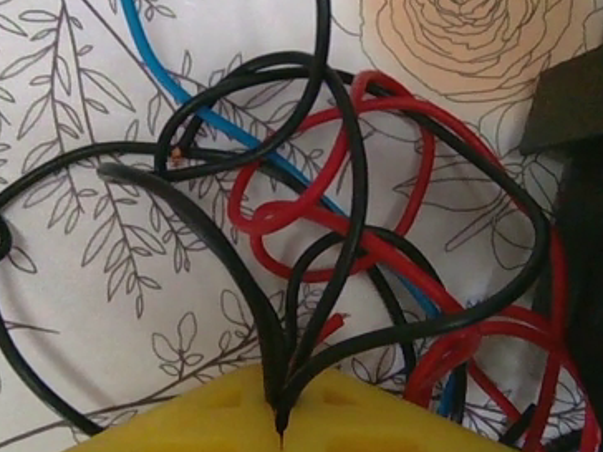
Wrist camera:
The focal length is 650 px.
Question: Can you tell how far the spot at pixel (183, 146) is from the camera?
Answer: Depth: 97mm.

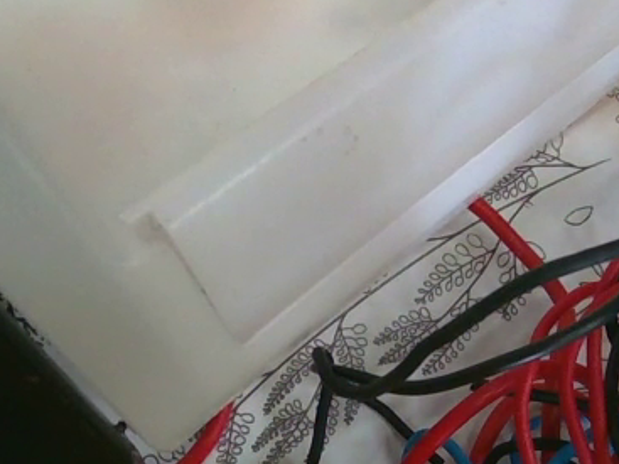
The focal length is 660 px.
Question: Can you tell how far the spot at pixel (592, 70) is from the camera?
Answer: Depth: 99mm.

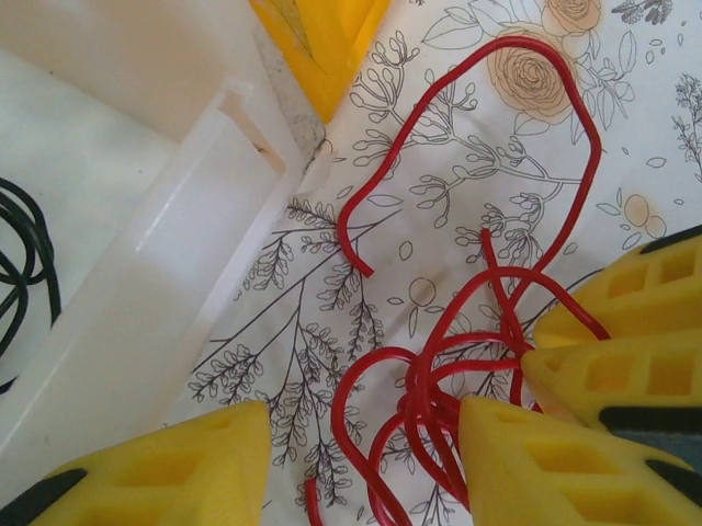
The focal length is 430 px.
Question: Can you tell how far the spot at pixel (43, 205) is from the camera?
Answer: Depth: 110mm.

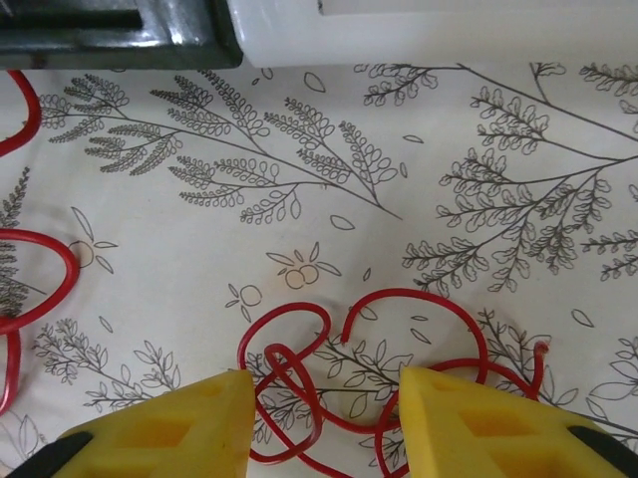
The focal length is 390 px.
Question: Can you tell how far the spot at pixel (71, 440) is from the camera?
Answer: Depth: 63mm.

